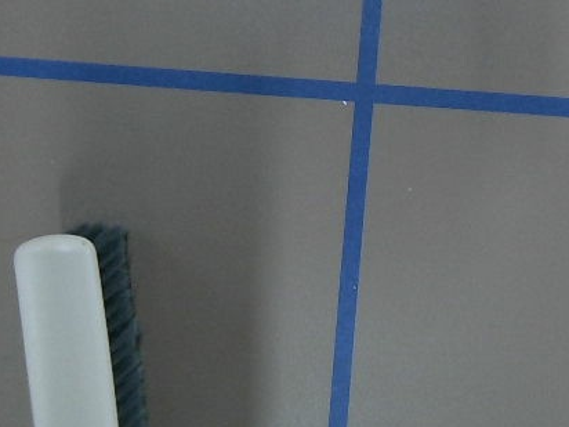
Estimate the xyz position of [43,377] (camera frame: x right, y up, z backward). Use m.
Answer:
(-0.110, -0.075, -0.301)

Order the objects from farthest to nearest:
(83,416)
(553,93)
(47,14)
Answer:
(47,14), (553,93), (83,416)

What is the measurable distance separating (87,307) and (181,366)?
72mm

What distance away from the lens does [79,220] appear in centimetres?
35.0

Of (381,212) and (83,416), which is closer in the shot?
(83,416)

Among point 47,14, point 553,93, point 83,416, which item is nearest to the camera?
point 83,416

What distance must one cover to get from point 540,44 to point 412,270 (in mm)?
135

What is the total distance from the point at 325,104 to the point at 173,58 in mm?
84

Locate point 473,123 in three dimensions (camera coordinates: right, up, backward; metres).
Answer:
(0.099, 0.047, -0.329)

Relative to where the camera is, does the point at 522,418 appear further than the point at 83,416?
Yes

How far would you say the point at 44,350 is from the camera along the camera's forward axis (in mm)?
300

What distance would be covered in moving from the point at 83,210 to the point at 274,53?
0.432 feet

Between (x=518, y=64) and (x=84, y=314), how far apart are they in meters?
0.247

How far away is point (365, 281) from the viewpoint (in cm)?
33.8

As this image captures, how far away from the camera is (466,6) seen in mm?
325

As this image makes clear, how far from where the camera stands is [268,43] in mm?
336

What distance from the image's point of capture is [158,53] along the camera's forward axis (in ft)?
1.120

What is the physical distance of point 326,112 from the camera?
0.335 metres

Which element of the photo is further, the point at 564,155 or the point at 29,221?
the point at 29,221

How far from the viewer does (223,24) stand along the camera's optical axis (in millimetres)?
337

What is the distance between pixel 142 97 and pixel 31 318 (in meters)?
0.124

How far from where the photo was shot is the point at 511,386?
13.15 inches

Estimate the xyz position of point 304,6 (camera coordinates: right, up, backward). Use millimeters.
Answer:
(11, 108, -333)
